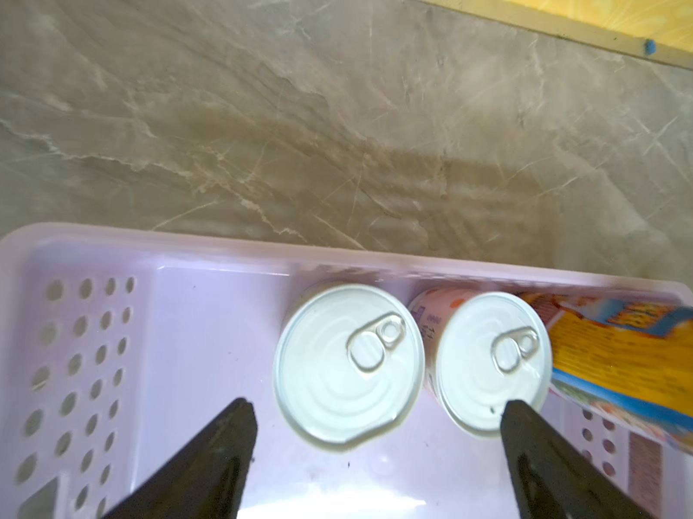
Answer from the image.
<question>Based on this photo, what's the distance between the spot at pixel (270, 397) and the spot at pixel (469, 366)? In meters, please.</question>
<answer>They're about 0.126 m apart.</answer>
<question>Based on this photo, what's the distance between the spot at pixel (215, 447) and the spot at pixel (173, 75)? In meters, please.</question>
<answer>They're about 0.206 m apart.</answer>
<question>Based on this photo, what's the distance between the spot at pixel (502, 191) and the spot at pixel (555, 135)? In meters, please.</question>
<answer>They're about 0.078 m apart.</answer>
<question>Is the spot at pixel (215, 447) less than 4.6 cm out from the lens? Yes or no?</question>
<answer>no</answer>
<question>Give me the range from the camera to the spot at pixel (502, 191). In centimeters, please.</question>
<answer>Around 23.0 cm.</answer>
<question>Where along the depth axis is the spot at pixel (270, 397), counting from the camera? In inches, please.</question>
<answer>Estimated at 7.7 in.</answer>
